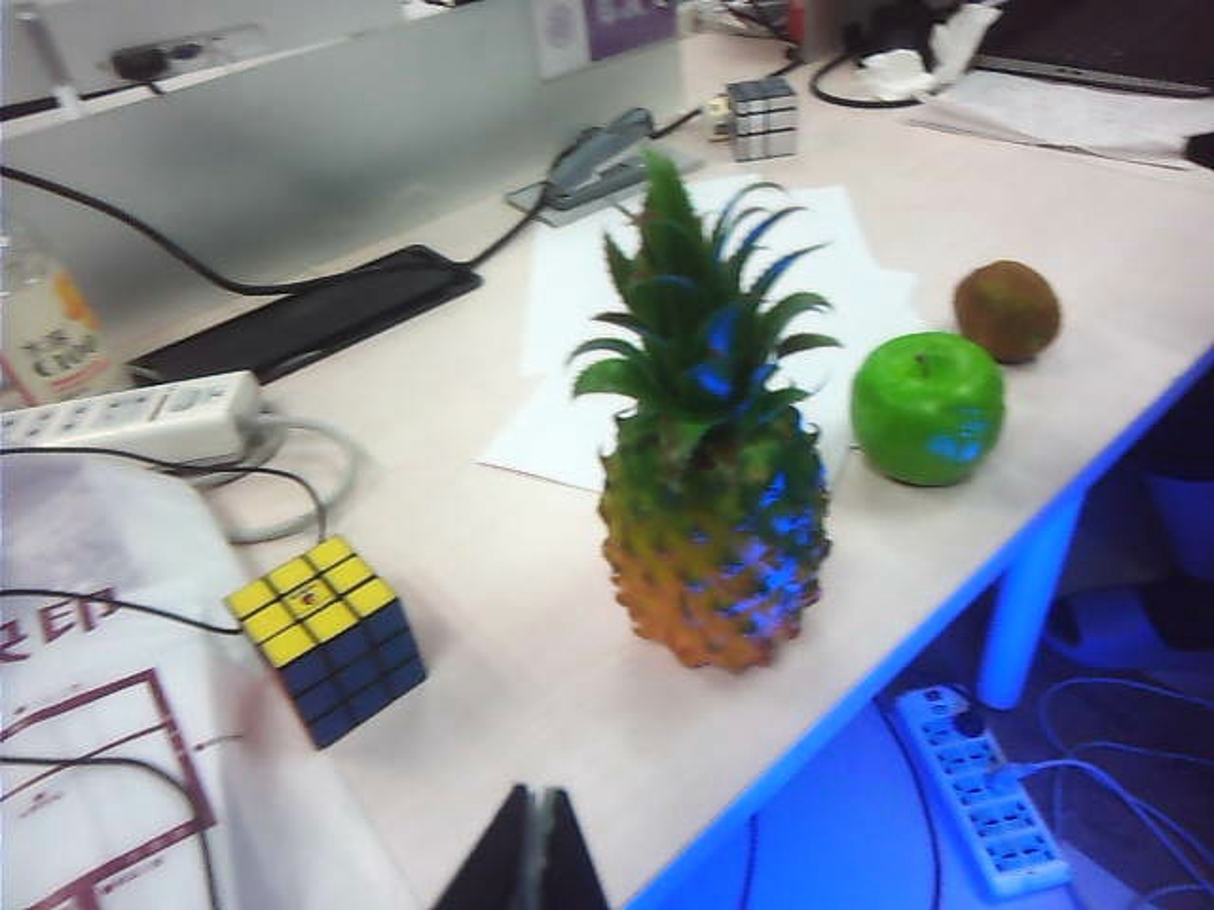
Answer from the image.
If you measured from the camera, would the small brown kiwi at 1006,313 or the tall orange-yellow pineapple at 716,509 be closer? tall orange-yellow pineapple
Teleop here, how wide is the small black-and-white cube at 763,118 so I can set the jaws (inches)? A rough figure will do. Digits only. 3
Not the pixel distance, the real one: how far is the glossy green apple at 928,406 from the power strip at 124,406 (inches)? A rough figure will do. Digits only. 19
